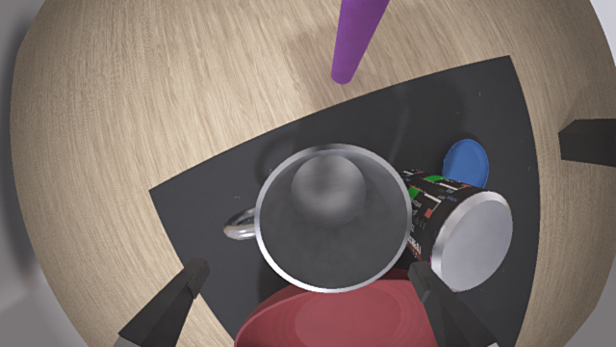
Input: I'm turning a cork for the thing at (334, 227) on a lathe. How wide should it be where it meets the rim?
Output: 0.089 metres.
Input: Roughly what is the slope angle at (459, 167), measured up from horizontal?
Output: 0 deg.
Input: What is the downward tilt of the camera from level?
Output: 82 deg.
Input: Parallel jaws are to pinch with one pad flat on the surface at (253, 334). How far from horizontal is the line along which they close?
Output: 33 deg.
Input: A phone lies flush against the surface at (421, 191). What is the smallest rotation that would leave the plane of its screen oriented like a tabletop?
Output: 90 deg.
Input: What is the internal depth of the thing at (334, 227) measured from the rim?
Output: 0.094 metres.
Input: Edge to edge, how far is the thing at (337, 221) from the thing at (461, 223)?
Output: 0.006 metres.
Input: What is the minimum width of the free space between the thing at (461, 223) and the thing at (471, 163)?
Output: 0.008 metres.
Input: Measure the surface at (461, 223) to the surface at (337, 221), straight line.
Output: 0.138 metres.
